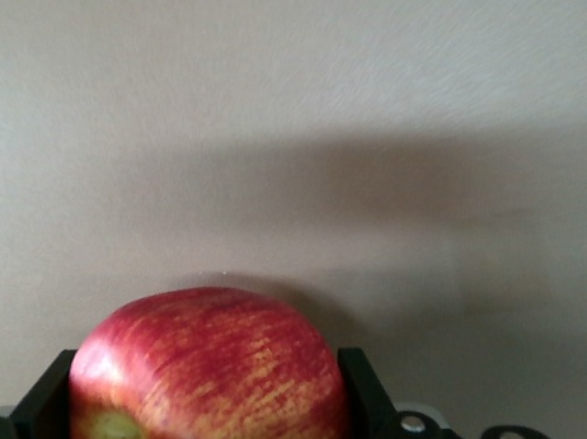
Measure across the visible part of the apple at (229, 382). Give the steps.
True span ~ 6.9 cm
Edge pixels: (69, 382), (343, 382)
Apparent span = 343 - 69 = 274 px
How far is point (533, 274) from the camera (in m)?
0.144
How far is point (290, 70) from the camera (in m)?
0.158
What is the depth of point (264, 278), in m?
0.168
